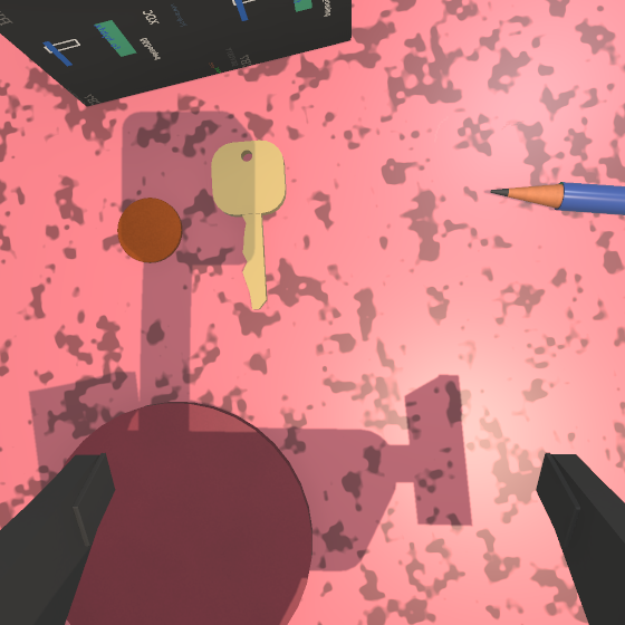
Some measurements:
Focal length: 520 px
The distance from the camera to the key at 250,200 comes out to 17.7 cm.
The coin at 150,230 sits 18.1 cm from the camera.
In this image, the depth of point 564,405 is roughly 17.2 cm.
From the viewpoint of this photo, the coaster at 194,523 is 17.5 cm away.
